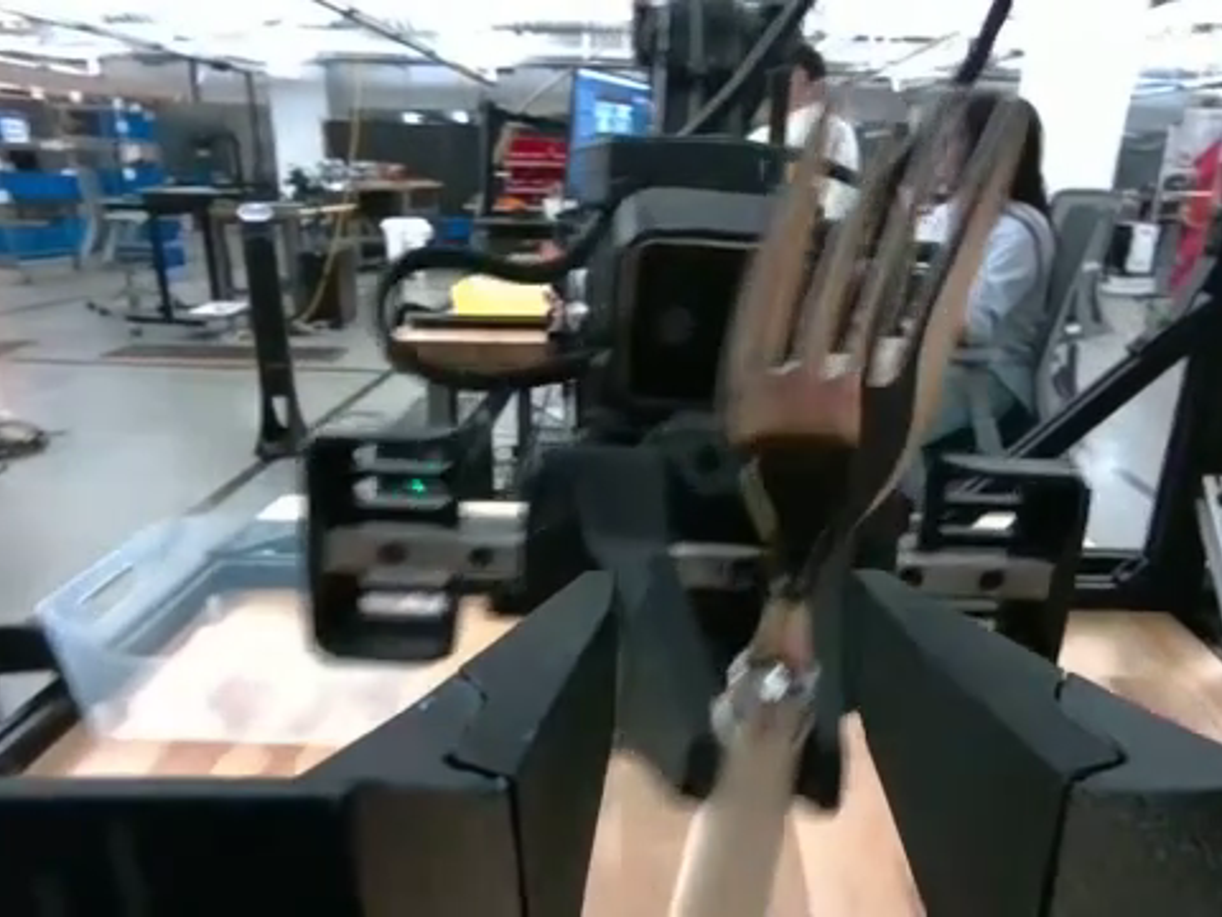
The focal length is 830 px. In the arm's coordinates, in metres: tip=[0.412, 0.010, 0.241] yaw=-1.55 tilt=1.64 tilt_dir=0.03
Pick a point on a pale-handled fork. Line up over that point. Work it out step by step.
Pale-handled fork: pixel (833, 357)
Going straight down, the gripper lands at: (736, 767)
Offset right in the image ~ 0.012 m
Offset up in the image ~ 0.016 m
Image right, in the arm's axes = (cos(yaw), sin(yaw)) = (cos(-1.55), sin(-1.55)) = (0.021, -1.000)
Image up, in the arm's axes = (-sin(yaw), cos(yaw)) = (1.000, 0.021)
Move = offset right * image right + offset up * image up = 0.012 * (0.021, -1.000) + 0.016 * (1.000, 0.021) = (0.016, -0.012) m
New position = tip + move = (0.412, 0.010) + (0.016, -0.012) = (0.428, -0.002) m
Length of the move = sqrt(0.016**2 + (-0.012)**2) = 0.02000 m
Lined up before moving (within 0.02 m)? 0.02000 >= 0.02, so no
